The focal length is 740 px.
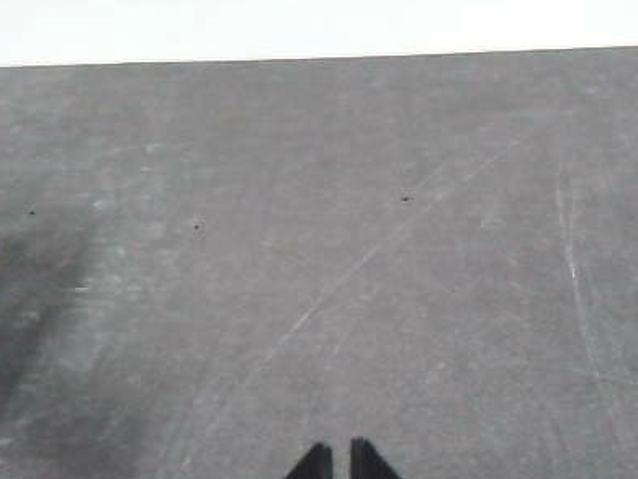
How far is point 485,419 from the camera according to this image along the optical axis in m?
0.288

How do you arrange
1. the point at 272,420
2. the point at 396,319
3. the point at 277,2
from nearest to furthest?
the point at 272,420 < the point at 396,319 < the point at 277,2

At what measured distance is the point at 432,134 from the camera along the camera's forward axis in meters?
0.538

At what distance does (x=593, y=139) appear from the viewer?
1.716 feet

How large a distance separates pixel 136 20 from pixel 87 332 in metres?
0.422

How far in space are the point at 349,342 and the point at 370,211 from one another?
126mm

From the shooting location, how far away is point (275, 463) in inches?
10.67

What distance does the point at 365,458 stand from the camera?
0.111 m

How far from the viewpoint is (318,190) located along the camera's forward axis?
1.529 ft

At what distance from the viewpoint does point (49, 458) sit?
0.907 feet

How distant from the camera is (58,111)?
595 mm

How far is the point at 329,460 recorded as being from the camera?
112 millimetres

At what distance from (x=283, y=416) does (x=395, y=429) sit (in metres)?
0.045

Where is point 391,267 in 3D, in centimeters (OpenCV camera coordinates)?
(3.8, 1.5, 38.7)

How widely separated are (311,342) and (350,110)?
29.3 centimetres

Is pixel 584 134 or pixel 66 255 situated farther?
pixel 584 134

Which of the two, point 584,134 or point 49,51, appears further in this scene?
point 49,51

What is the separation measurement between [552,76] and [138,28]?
1.217 feet

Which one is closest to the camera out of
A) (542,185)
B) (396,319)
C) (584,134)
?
(396,319)

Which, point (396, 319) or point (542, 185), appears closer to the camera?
point (396, 319)

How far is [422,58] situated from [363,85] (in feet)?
0.304

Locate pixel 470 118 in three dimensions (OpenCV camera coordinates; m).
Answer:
(0.115, -0.092, 0.566)

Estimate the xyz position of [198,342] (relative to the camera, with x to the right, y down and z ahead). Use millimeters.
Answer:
(-55, 47, 336)
